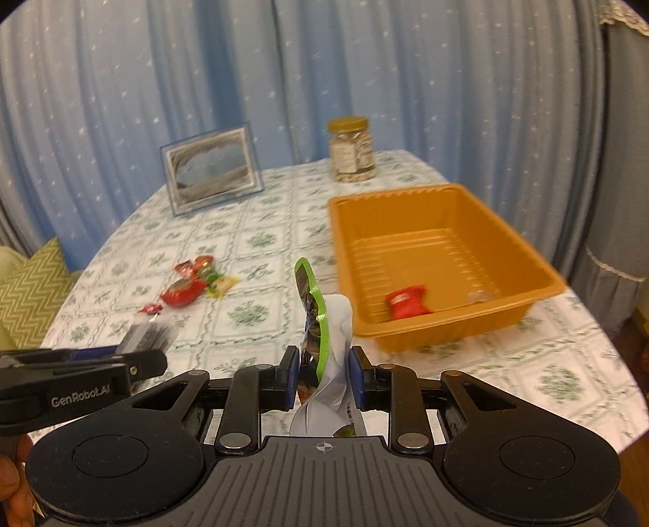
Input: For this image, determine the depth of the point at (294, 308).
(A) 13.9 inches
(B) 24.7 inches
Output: (A) 13.9 inches
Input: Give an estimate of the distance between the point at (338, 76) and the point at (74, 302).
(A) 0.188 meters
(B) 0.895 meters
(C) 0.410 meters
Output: (B) 0.895 meters
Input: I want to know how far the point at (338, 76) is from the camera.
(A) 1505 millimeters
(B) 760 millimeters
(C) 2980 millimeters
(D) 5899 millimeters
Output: (B) 760 millimeters
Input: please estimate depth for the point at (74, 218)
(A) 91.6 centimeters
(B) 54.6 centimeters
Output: (A) 91.6 centimeters
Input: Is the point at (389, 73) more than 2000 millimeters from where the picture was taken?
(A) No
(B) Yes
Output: (A) No
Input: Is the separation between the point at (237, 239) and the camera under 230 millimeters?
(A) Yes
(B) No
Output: (B) No
